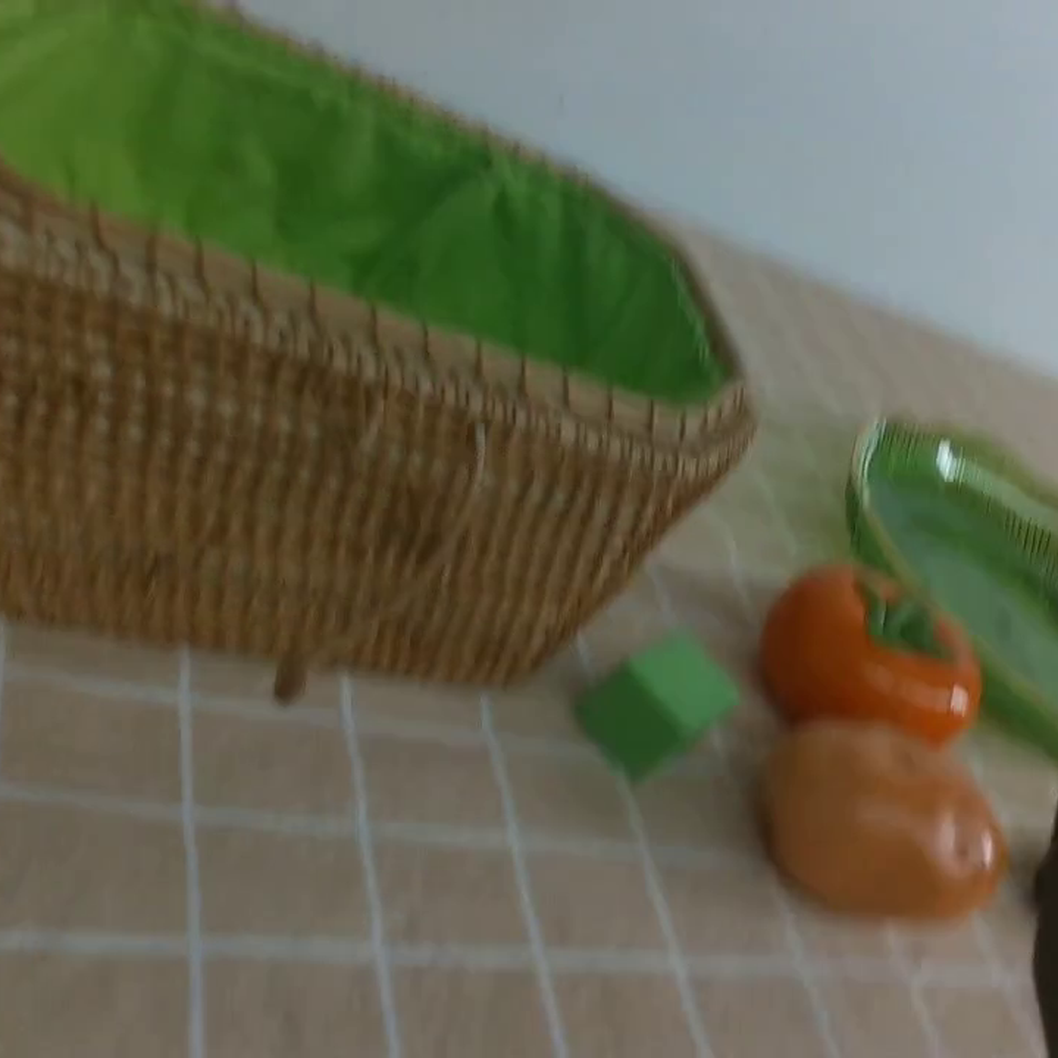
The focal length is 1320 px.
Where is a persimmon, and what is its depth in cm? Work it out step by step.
Position in the image: (867, 659)
Opposite edges: (761, 634), (979, 669)
Size in the image = sqrt((979 - 761)^2 + (669 - 634)^2) = 221 px
True size ≈ 8.7 cm
Distance from the camera = focal length * true size / size in the image = 1320 * 8.7 / 221 = 52.0 cm
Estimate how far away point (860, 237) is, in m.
0.877
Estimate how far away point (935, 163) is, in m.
0.845
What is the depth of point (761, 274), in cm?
87.2
